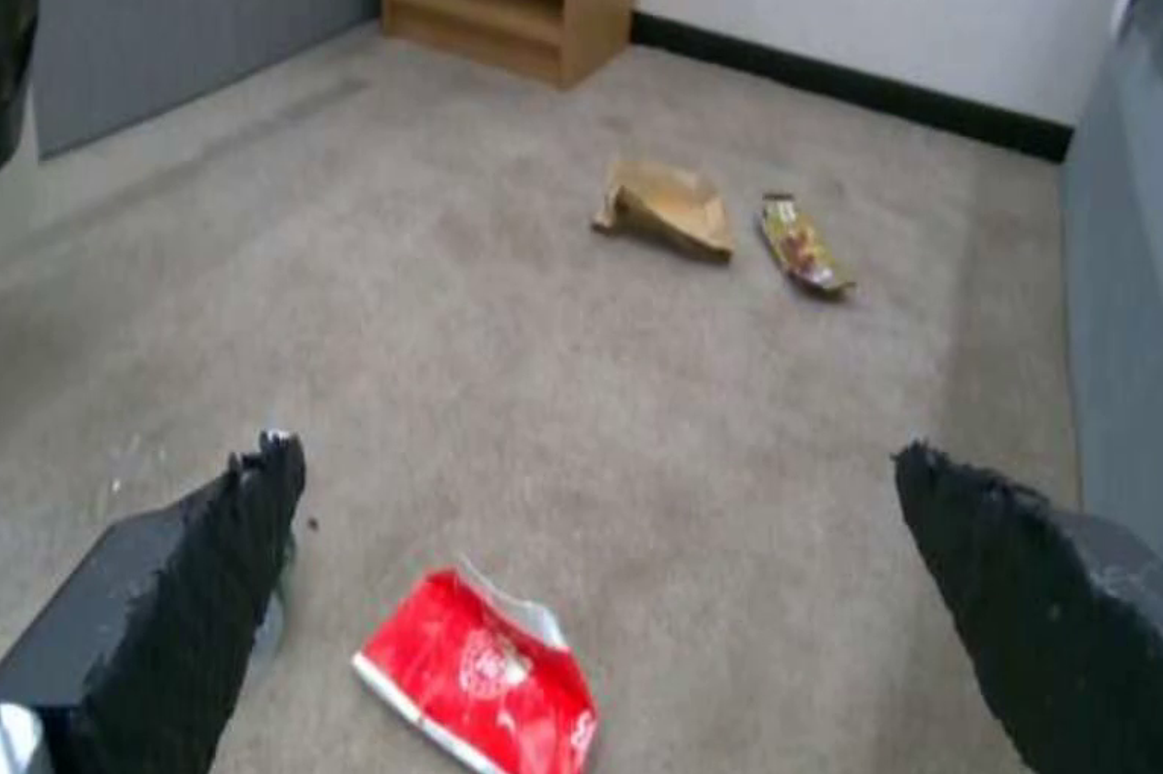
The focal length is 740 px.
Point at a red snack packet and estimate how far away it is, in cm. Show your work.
Pixel: (475, 663)
Edge pixels: (402, 606), (588, 751)
Size in the image = √((588 - 402)² + (751 - 606)²) = 236 px
Real size ≈ 15.0 cm
Depth = focal length · real size / size in the image = 740 · 15.0 / 236 = 47.0 cm
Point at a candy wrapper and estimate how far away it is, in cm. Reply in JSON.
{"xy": [799, 249], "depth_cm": 96.9}
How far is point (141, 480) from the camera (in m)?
0.62
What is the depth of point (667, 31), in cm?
153.0
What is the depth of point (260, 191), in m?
0.97
